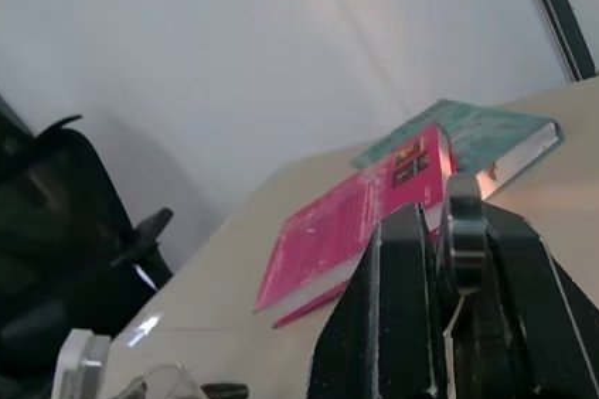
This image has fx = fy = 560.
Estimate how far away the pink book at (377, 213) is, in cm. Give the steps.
True span ≈ 24.7 cm
Endpoints: (258, 293), (452, 163)
Apparent span = √((452 − 258)² + (293 − 163)²) = 234 px
Distance = focal length × true span ÷ apparent span = 560 × 24.7 ÷ 234 = 59.1 cm
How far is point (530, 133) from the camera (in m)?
0.558
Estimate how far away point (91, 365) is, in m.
0.380
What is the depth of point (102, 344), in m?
0.394
